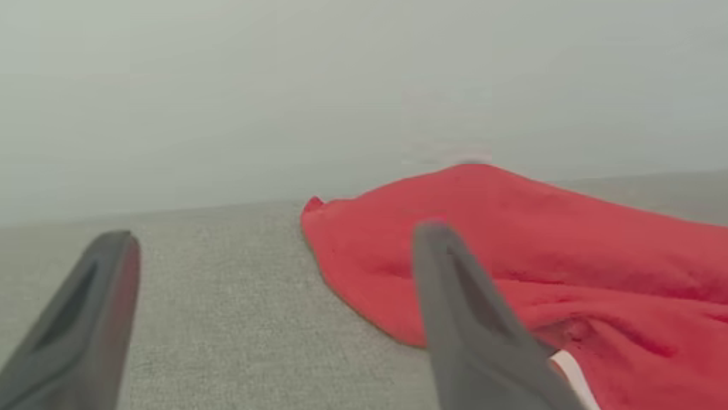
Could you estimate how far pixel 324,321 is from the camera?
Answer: 34.1 centimeters
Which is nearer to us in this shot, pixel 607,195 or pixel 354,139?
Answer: pixel 607,195
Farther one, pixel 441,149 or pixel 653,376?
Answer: pixel 441,149
